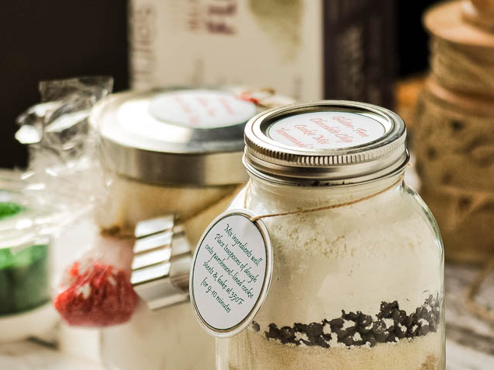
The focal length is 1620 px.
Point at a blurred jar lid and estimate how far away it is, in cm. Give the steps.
Pixel: (179, 134)
Edges: (99, 138), (289, 101)
Size in the image = sqrt((289 - 99)^2 + (138 - 101)^2) = 194 px
True size: about 8.8 cm
Distance from the camera = focal length * true size / size in the image = 1620 * 8.8 / 194 = 73.5 cm
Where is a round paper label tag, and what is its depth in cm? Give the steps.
Pixel: (230, 273)
Edges: (218, 335), (243, 209)
Size in the image = sqrt((243 - 218)^2 + (335 - 209)^2) = 128 px
True size: about 5.1 cm
Distance from the camera = focal length * true size / size in the image = 1620 * 5.1 / 128 = 64.5 cm
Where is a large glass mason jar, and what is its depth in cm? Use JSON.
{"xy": [338, 322], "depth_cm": 62.9}
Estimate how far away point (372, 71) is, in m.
1.004
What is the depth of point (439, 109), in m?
0.869
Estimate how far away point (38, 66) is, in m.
1.135
